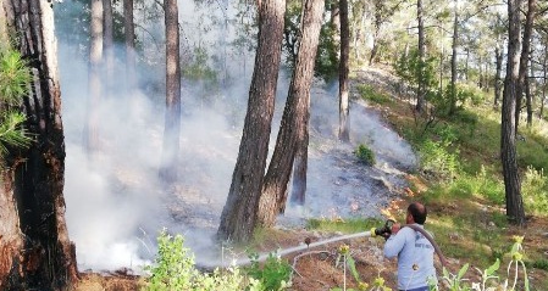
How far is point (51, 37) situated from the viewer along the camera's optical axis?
356cm

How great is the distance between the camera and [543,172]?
16478mm

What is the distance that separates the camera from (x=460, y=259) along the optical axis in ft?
25.5

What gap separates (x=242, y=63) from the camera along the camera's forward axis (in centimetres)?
2632

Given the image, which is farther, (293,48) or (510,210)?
(293,48)

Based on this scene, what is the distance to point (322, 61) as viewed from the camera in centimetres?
1706

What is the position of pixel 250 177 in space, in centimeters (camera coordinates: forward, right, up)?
(644, -31, -42)

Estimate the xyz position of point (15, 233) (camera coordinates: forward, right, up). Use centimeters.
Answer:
(348, -187, -64)

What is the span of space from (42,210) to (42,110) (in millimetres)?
754

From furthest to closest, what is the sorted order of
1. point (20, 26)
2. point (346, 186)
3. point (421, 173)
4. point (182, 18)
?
point (182, 18)
point (421, 173)
point (346, 186)
point (20, 26)

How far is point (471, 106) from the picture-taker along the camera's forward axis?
26854 mm

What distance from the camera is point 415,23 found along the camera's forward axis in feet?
124

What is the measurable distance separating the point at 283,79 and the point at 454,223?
1262 cm

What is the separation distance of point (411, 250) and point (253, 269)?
1401mm

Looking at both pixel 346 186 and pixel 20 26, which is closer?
pixel 20 26

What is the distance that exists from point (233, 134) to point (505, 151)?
7.77 meters

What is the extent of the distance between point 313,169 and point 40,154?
33.8 ft

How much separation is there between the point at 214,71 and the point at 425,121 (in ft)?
28.4

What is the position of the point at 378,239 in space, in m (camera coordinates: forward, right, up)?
(7.57, 1.61, -1.45)

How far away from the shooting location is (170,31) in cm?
1027

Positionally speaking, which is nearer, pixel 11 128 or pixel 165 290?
pixel 11 128

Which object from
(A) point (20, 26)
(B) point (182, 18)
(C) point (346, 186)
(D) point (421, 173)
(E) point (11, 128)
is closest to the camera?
(E) point (11, 128)

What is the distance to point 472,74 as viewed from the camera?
4663 centimetres
